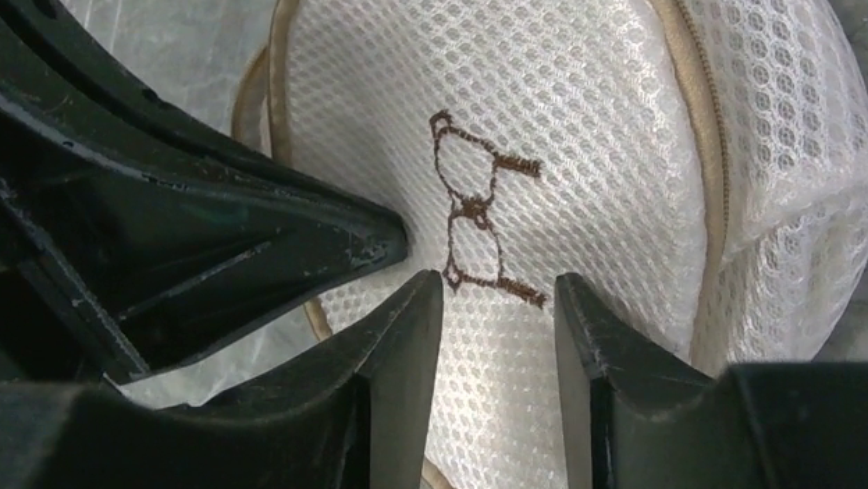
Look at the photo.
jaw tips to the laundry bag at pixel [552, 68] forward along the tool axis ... 3.0 centimeters
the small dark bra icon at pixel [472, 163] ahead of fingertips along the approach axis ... 2.9 centimeters
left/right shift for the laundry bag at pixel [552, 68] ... right: 1.3 centimeters
